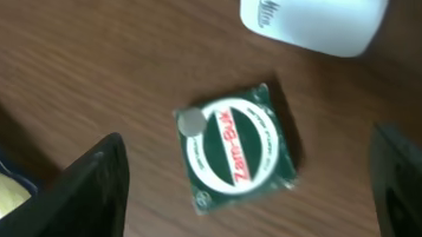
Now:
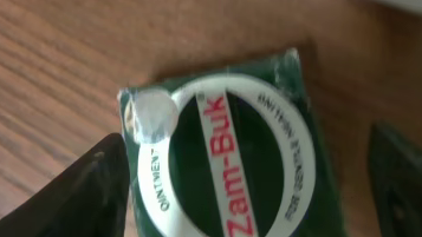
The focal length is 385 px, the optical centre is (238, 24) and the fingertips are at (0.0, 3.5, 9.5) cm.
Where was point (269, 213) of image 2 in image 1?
[255, 168]
